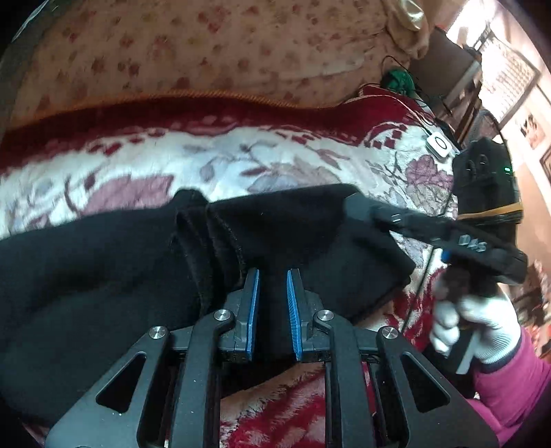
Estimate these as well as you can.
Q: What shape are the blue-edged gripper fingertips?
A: They are flat and roughly rectangular.
Q: Which one is less deep in the scene, the spot at <416, 234> or the spot at <387, 165>?
A: spot at <416, 234>
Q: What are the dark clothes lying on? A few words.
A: A floral bedspread
Q: From the camera's point of view, which is nearer: the black pants at <114, 276> or the floral blanket at <241, 159>?
A: black pants
Q: Now find how far the black pants at <114, 276> is from the spot at <313, 392>. (Unit: cm)
A: 15.9
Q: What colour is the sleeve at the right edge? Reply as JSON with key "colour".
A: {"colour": "pink"}
